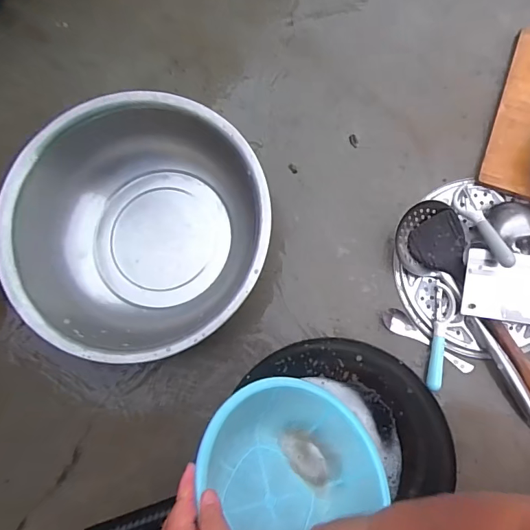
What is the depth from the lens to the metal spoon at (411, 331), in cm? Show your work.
Opposite edges: (383, 311), (465, 373)
True size across the view ≈ 15.9 cm
Size in pixels = √((465 − 383)² + (373 − 311)²) = 103 px
Focal length ≈ 420 px
Distance from the camera = focal length × true size / size in pixels = 420 × 15.9 / 103 = 64.8 cm
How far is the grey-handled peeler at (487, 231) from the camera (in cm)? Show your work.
Opposite edges: (455, 191), (510, 267)
True size across the view ≈ 14.5 cm
Size in pixels = √((510 − 455)² + (267 − 191)²) = 94 px
Distance from the camera = focal length × true size / size in pixels = 420 × 14.5 / 94 = 64.8 cm
